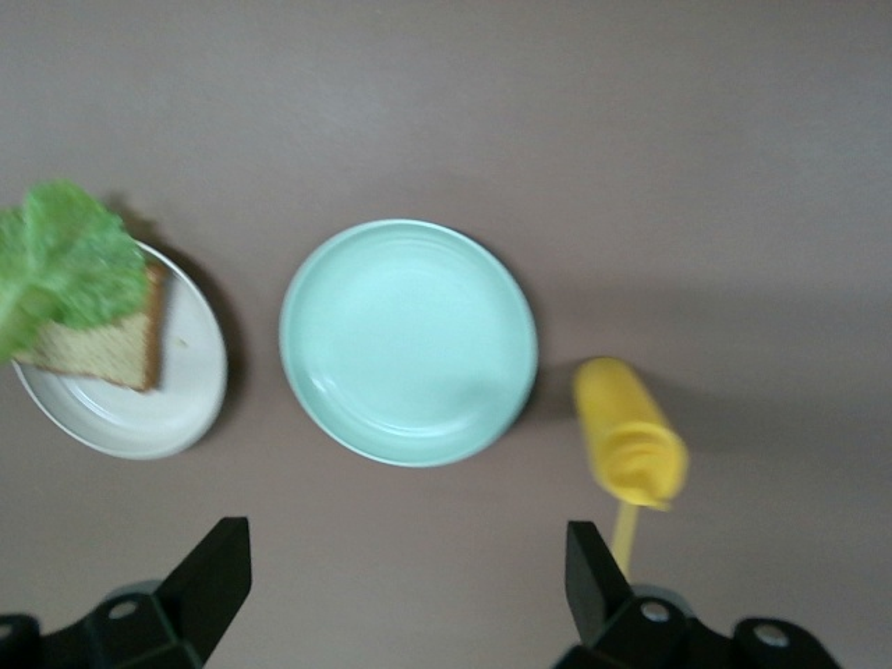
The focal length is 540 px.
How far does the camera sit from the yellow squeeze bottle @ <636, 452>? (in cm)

28.7cm.

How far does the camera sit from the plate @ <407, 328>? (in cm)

43.4cm.

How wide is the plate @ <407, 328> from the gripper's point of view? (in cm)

20.0cm.

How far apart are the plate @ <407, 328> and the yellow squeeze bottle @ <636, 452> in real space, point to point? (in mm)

209mm.

